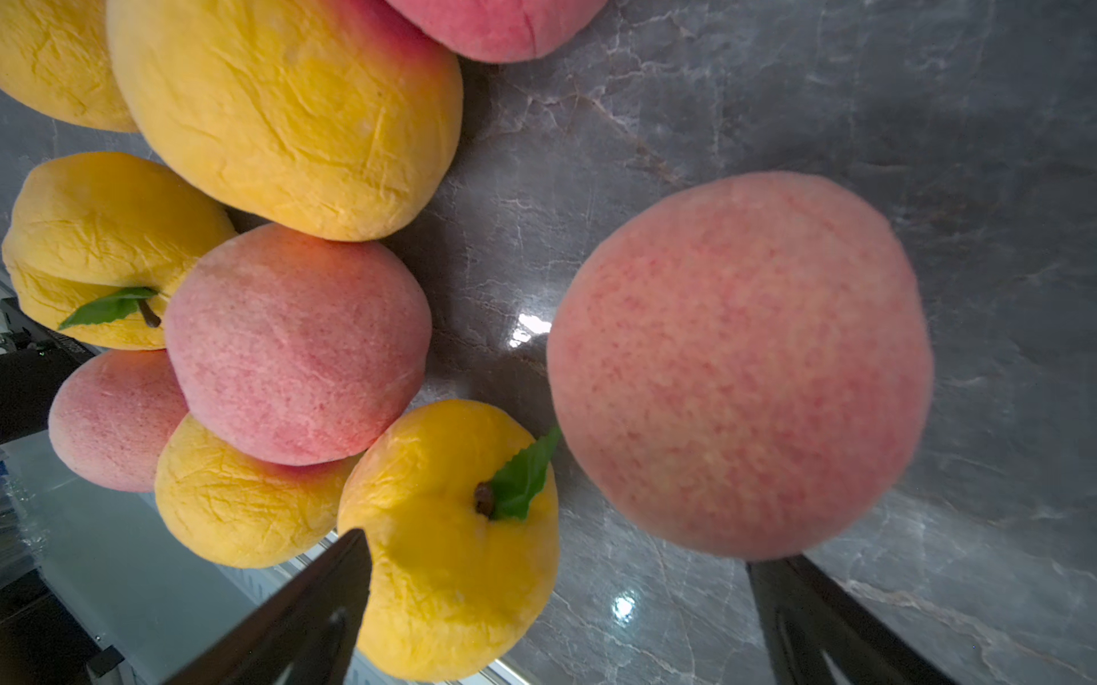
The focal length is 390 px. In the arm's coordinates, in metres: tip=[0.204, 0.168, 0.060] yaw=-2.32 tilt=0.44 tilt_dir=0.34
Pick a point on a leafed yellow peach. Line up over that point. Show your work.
Leafed yellow peach: pixel (452, 545)
Going straight down, the gripper lands at: (614, 441)
Offset right in the picture ≈ -0.032 m
Offset up in the picture ≈ -0.008 m
Picture right, in the arm's axes = (cos(yaw), sin(yaw)) = (cos(-2.32), sin(-2.32)) = (-0.681, -0.732)
Picture up, in the arm's axes = (-sin(yaw), cos(yaw)) = (0.732, -0.681)
Move = offset right · picture right + offset up · picture up = -0.032 · (-0.681, -0.732) + (-0.008) · (0.732, -0.681) = (0.016, 0.029) m
Target = tip + move = (0.204, 0.168) + (0.016, 0.029) = (0.220, 0.197) m
Distance to move = √(0.016² + 0.029²) = 0.033 m
Lined up to begin with (within 0.02 m)? 0.033 ≥ 0.02, so no
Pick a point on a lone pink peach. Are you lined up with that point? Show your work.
Lone pink peach: pixel (735, 368)
Going straight down, the gripper lands at: (614, 441)
Offset right in the picture ≈ 0.033 m
Offset up in the picture ≈ 0.053 m
Picture right, in the arm's axes = (cos(yaw), sin(yaw)) = (cos(-2.32), sin(-2.32)) = (-0.681, -0.732)
Picture up, in the arm's axes = (-sin(yaw), cos(yaw)) = (0.732, -0.681)
Move = offset right · picture right + offset up · picture up = 0.033 · (-0.681, -0.732) + 0.053 · (0.732, -0.681) = (0.016, -0.060) m
Target = tip + move = (0.204, 0.168) + (0.016, -0.060) = (0.220, 0.108) m
Distance to move = √(0.016² + (-0.060)²) = 0.062 m
Lined up (within 0.02 m)? 0.062 ≥ 0.02, so no
